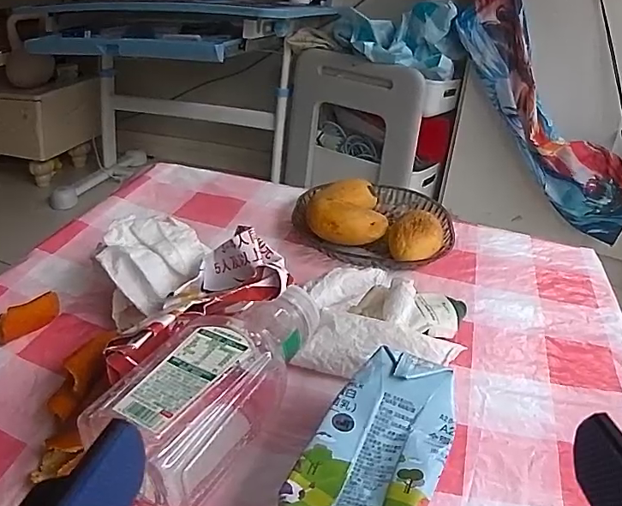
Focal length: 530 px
The depth of the spot at (x=380, y=399) is 24.3 centimeters.
From the viewpoint of this photo, the blue milk carton at (x=371, y=472) is 21.2 centimeters away.
From the camera's viewpoint, the closer of the spot at (x=316, y=263) and the spot at (x=538, y=180) is the spot at (x=316, y=263).
The camera depth at the spot at (x=27, y=207) is 137.6 centimeters.
